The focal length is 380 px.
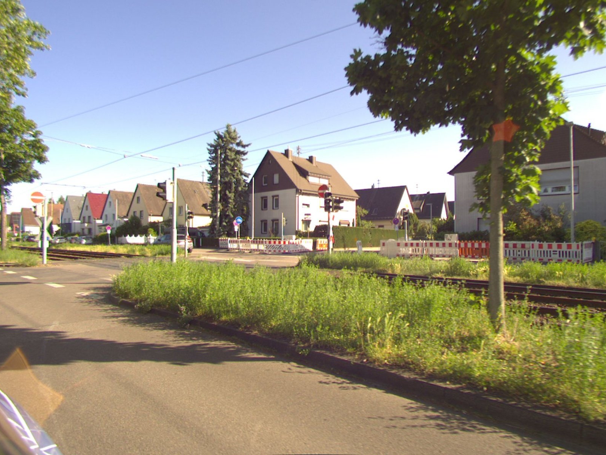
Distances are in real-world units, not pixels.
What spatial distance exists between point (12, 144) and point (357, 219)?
3771 centimetres

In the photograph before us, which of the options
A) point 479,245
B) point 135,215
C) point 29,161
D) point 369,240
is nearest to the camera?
point 479,245

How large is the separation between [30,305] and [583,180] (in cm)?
2899

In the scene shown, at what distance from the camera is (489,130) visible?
13.7ft

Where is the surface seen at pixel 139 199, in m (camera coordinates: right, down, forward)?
(-29.76, -4.96, 70.08)

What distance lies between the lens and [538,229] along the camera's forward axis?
2181 centimetres

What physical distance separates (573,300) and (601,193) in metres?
19.1

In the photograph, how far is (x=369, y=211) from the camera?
63.1m

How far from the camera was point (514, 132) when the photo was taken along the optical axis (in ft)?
14.4

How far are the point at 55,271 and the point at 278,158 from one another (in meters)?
30.9

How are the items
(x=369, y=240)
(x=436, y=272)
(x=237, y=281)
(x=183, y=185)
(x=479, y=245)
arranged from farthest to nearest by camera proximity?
(x=183, y=185)
(x=369, y=240)
(x=479, y=245)
(x=436, y=272)
(x=237, y=281)

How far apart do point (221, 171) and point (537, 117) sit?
137 ft

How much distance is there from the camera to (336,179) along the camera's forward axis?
51449 millimetres

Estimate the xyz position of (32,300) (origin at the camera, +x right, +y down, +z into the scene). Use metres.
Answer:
(-6.34, 1.67, 9.12)

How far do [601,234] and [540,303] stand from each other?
16591 mm

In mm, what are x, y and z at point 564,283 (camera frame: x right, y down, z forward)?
(7289, 1508, 10246)

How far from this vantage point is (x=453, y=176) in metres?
29.7

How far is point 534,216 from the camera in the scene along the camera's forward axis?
25656 mm

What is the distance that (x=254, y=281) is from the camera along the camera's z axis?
8.39m

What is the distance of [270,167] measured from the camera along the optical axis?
4516cm

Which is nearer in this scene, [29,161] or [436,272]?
[436,272]

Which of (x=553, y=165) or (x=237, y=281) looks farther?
(x=553, y=165)

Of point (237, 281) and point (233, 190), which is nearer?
point (237, 281)
